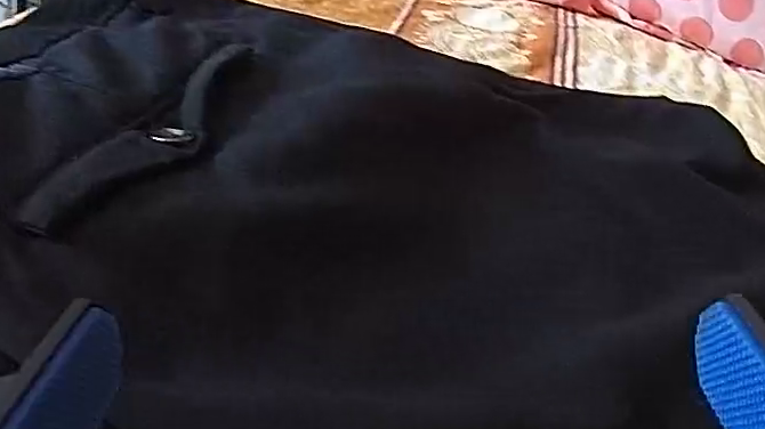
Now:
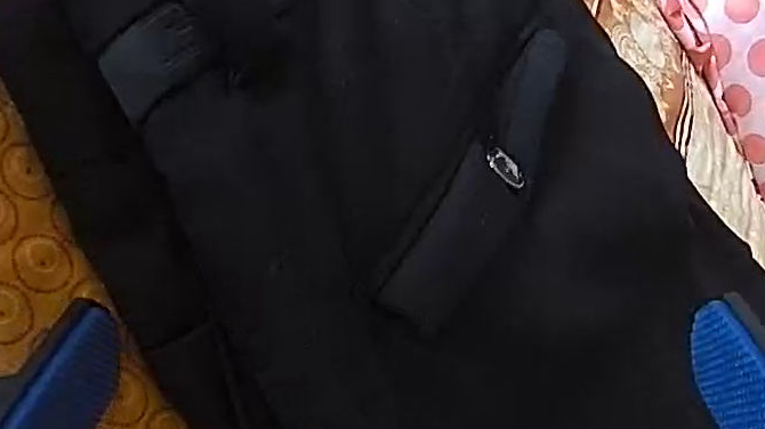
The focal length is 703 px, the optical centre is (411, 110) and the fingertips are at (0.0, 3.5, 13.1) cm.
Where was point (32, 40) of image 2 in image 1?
out of view
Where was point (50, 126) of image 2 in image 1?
out of view
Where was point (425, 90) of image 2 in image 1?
[65, 119]
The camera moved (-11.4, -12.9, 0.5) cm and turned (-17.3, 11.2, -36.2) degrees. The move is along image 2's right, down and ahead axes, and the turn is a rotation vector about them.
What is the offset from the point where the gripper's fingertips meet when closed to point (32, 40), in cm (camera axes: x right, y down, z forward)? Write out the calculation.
In image 1: out of view, so can't triangulate
Depth by eye ≈ 11.1 cm
Right of the camera ≈ -6.7 cm
Down from the camera ≈ -1.2 cm
Offset = (right, down, depth) - fingertips = (-6.7, -1.2, 11.1) - (0.0, 3.5, 13.1) = (-6.7, -4.7, -2.0) cm
Would closing now pinch that exact spot? no
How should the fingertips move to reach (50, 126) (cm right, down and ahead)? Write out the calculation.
In image 1: out of view, so can't triangulate
Depth by eye ≈ 11.1 cm
Right of the camera ≈ -6.3 cm
Down from the camera ≈ 0.3 cm
Offset = (right, down, depth) - fingertips = (-6.3, 0.3, 11.1) - (0.0, 3.5, 13.1) = (-6.3, -3.2, -2.0) cm
Would closing now pinch that exact spot? no
